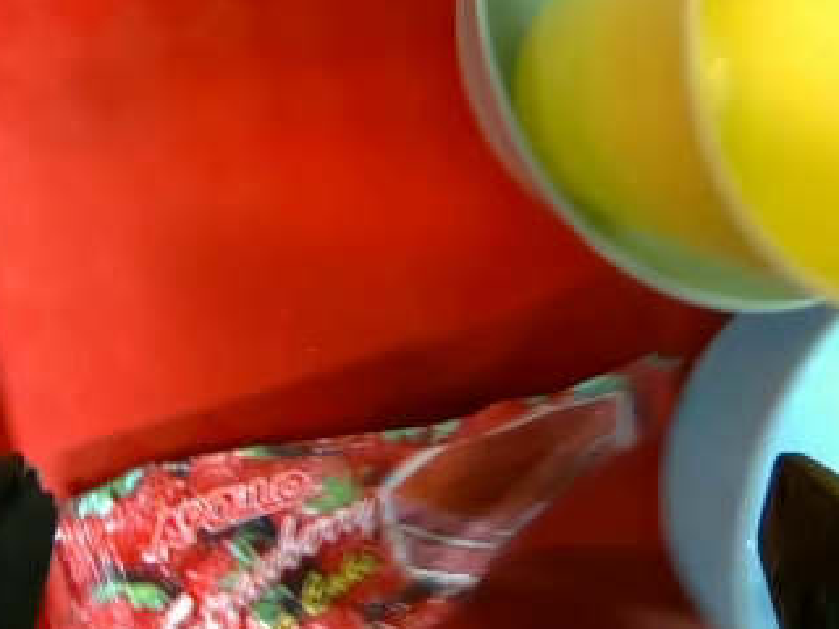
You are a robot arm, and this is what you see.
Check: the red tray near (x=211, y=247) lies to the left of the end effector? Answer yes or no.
Yes.
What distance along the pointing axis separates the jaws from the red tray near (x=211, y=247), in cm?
8.7 centimetres.
